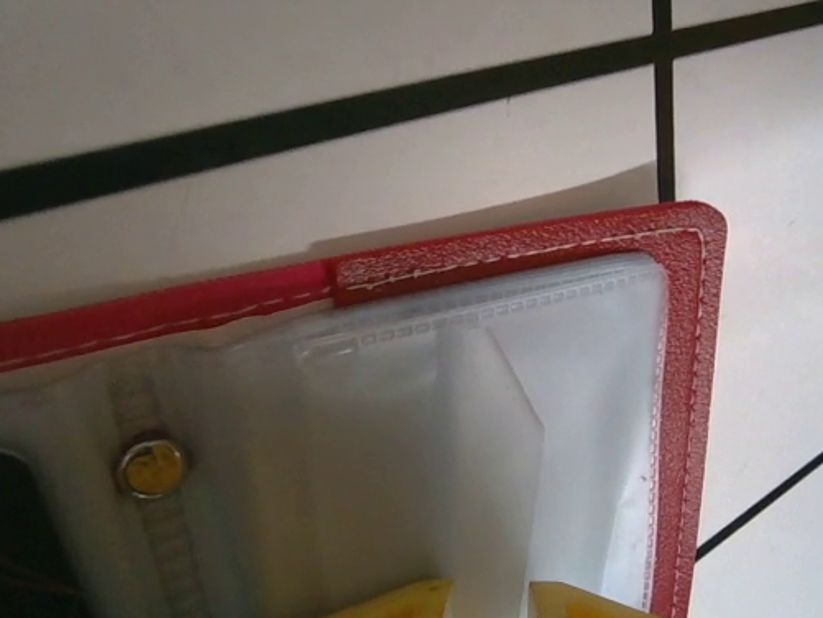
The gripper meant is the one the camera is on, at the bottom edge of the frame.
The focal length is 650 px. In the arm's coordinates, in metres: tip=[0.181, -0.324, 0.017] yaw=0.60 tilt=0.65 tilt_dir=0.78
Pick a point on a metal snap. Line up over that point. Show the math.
Metal snap: at (153, 465)
Spot straight below the gripper: (481, 601)
Gap right in the image ≈ -0.039 m
Gap up in the image ≈ 0.034 m
Image right, in the arm's axes = (cos(yaw), sin(yaw)) = (cos(0.60), sin(0.60)) = (0.825, 0.565)
Image up, in the arm's axes = (-sin(yaw), cos(yaw)) = (-0.565, 0.825)
Move = gap right × image right + gap up × image up = -0.039 × (0.825, 0.565) + 0.034 × (-0.565, 0.825) = (-0.051, 0.006) m
Goal = tip + move = (0.181, -0.324) + (-0.051, 0.006) = (0.130, -0.318) m
Length of the move = √((-0.051)² + 0.006²) = 0.051 m
Already lined up (within 0.02 m)? 0.051 ≥ 0.02, so no
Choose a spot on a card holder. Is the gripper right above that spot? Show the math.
Card holder: at (685, 403)
Spot straight below the gripper: (481, 601)
Gap right in the image ≈ 0.042 m
Gap up in the image ≈ 0.021 m
Image right, in the arm's axes = (cos(yaw), sin(yaw)) = (cos(0.60), sin(0.60)) = (0.825, 0.565)
Image up, in the arm's axes = (-sin(yaw), cos(yaw)) = (-0.565, 0.825)
Move = gap right × image right + gap up × image up = 0.042 × (0.825, 0.565) + 0.021 × (-0.565, 0.825) = (0.023, 0.041) m
Goal = tip + move = (0.181, -0.324) + (0.023, 0.041) = (0.204, -0.283) m
Length of the move = √(0.023² + 0.041²) = 0.047 m
Lined up (within 0.02 m)? 0.047 ≥ 0.02, so no
